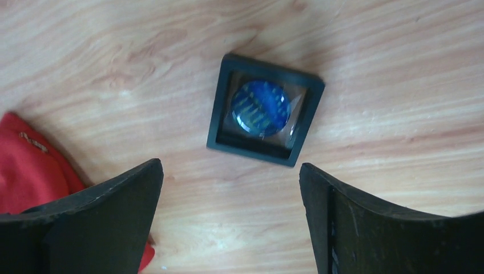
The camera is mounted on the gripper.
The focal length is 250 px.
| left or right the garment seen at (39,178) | Left |
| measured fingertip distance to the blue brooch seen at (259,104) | 5.2 cm |
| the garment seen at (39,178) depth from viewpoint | 21.6 cm |
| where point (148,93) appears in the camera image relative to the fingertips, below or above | Above |
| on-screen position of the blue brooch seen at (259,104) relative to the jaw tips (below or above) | Above |
